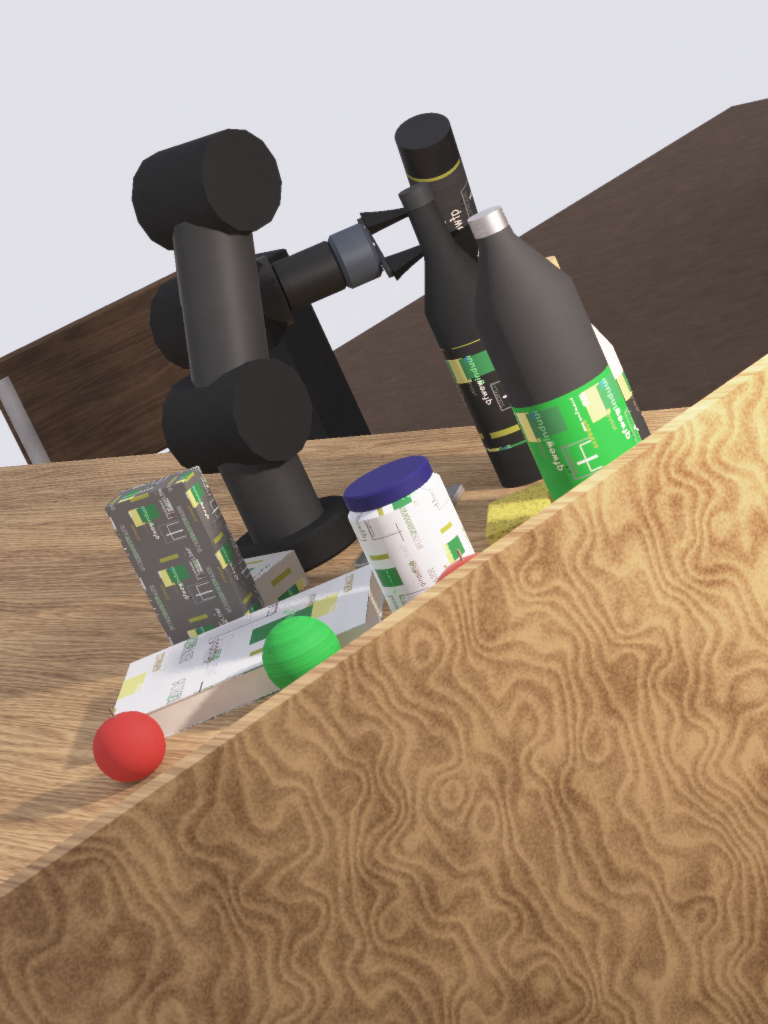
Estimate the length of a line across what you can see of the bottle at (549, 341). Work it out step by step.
Physical size ≈ 8.7 cm
Edge pixels: (493, 366), (590, 324)
Size in the image = √((590 − 493)² + (366 − 324)²) = 106 px
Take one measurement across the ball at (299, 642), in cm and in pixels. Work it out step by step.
Physical size ≈ 6.2 cm
Edge pixels: (264, 667), (325, 625)
Size in the image = √((325 − 264)² + (667 − 625)²) = 74 px
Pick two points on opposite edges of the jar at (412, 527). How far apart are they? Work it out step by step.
Physical size ≈ 8.4 cm
Edge pixels: (363, 550), (453, 508)
Size in the image = √((453 − 363)² + (550 − 508)²) = 99 px
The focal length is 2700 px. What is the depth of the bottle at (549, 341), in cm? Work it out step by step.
Depth = focal length × physical size ÷ size in the image = 2700 × 8.7 ÷ 106 = 221.6 cm
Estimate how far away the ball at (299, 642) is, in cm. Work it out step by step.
Depth = focal length × physical size ÷ size in the image = 2700 × 6.2 ÷ 74 = 226.2 cm
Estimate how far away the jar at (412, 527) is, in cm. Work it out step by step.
Depth = focal length × physical size ÷ size in the image = 2700 × 8.4 ÷ 99 = 229.1 cm
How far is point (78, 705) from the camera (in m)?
2.547
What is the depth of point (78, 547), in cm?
315.3
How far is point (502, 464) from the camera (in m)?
2.592
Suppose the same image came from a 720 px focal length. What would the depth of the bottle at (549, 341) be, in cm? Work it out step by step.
Depth = focal length × physical size ÷ size in the image = 720 × 8.7 ÷ 106 = 59.1 cm
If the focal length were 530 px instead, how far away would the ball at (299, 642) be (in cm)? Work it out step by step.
Depth = focal length × physical size ÷ size in the image = 530 × 6.2 ÷ 74 = 44.4 cm
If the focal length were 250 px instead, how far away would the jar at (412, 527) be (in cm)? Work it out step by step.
Depth = focal length × physical size ÷ size in the image = 250 × 8.4 ÷ 99 = 21.2 cm
